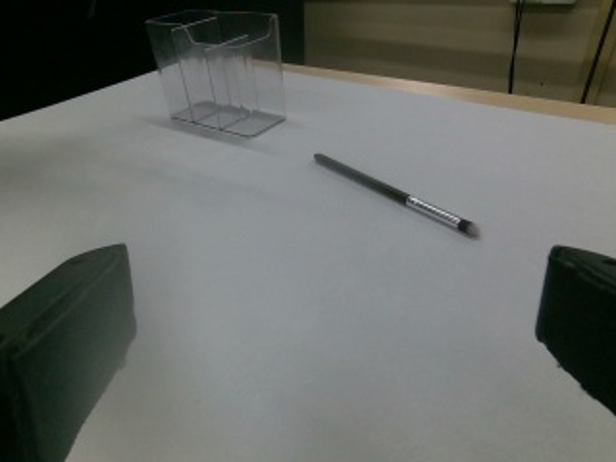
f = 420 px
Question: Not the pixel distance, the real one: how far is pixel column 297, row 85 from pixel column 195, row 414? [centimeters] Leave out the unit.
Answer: 43.0

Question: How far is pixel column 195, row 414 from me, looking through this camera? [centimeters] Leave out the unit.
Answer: 17.6

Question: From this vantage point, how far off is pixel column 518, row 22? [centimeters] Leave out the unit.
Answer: 125.8

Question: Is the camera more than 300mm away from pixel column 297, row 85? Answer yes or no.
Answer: Yes.

